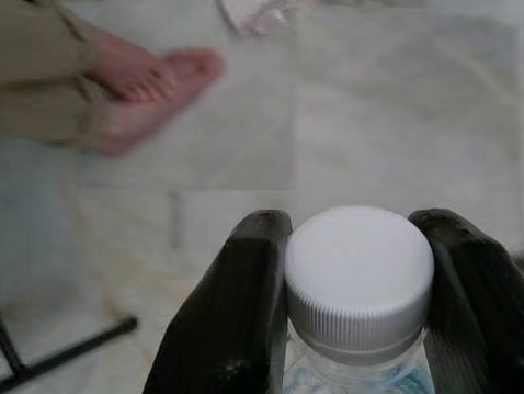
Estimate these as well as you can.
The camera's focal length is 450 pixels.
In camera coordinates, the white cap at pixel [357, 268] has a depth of 8 cm.
